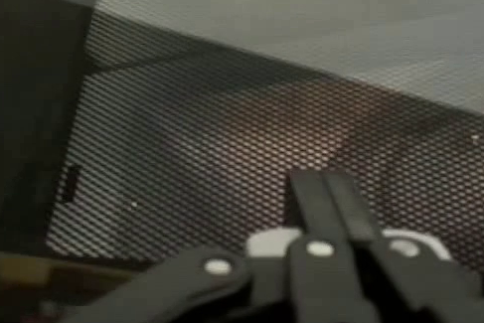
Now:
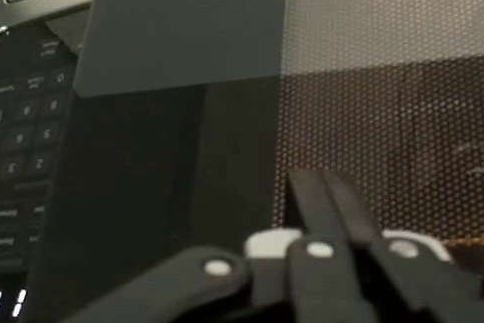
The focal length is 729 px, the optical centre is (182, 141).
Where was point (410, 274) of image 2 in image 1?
on the gripper
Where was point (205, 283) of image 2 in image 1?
on the gripper
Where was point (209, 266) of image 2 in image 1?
on the gripper
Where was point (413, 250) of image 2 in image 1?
on the gripper
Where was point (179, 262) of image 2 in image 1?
on the gripper
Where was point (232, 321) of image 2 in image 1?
on the gripper
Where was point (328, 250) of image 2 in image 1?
on the gripper
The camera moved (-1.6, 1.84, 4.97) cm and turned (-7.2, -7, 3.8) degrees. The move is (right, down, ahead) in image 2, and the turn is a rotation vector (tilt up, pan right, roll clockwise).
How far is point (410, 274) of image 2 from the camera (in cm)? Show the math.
In image 1: it moves with the camera, so can't triangulate
Estimated depth ≈ 11.9 cm
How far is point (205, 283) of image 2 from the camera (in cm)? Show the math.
In image 1: it moves with the camera, so can't triangulate
Estimated depth ≈ 11.5 cm
